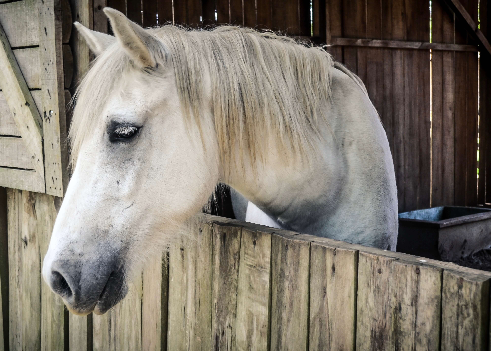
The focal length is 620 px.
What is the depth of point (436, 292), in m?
1.094
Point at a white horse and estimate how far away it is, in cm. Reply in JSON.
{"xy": [212, 140], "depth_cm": 137.5}
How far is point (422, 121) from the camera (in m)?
3.941
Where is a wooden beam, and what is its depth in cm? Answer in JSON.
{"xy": [400, 43], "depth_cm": 375.1}
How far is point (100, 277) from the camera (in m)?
1.279
